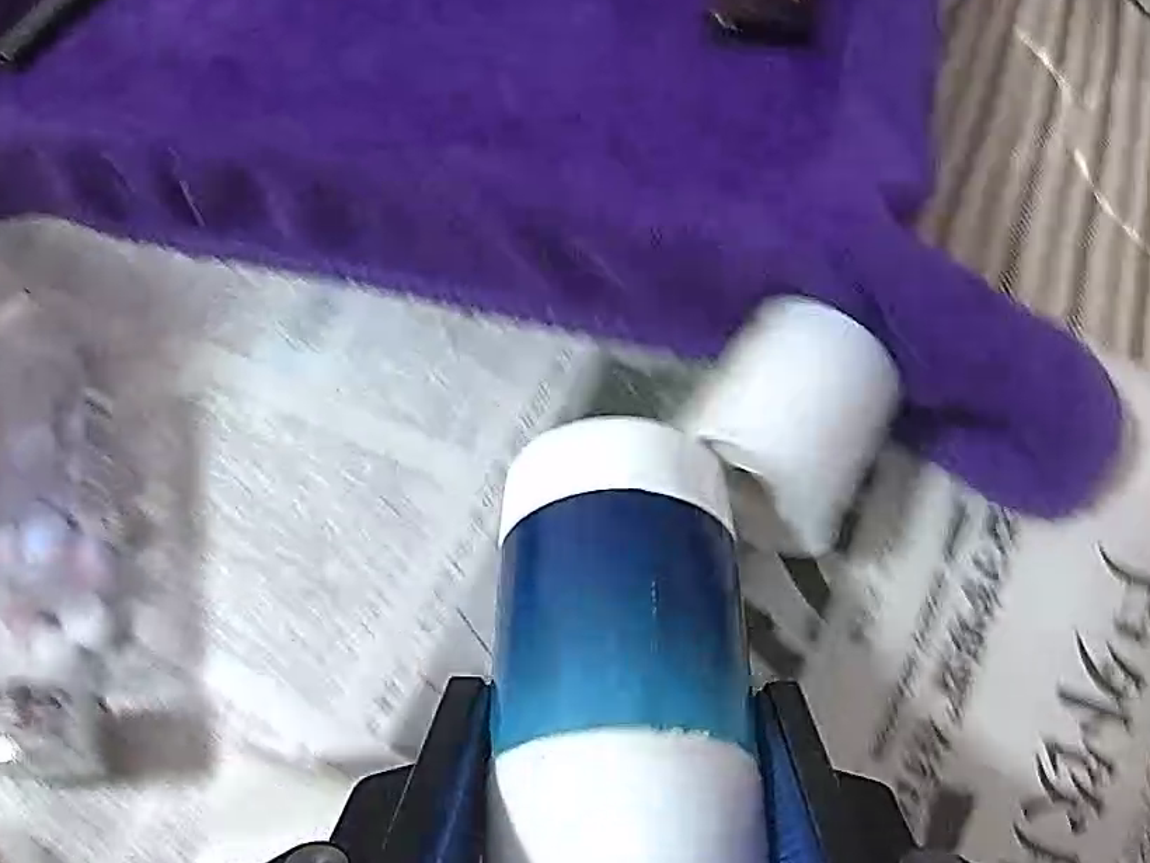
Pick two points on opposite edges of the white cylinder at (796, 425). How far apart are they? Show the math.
Real size ≈ 3.0 cm
Edge pixels: (706, 379), (872, 464)
Size in pixels = √((872 − 706)² + (464 − 379)²) = 186 px
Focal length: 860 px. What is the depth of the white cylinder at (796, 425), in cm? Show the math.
Depth = focal length × real size ÷ size in pixels = 860 × 3.0 ÷ 186 = 13.9 cm
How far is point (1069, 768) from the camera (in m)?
0.127
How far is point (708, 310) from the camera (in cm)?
14.3
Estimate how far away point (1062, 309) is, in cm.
16.5
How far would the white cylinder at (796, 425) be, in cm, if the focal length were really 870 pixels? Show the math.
Depth = focal length × real size ÷ size in pixels = 870 × 3.0 ÷ 186 = 14.0 cm
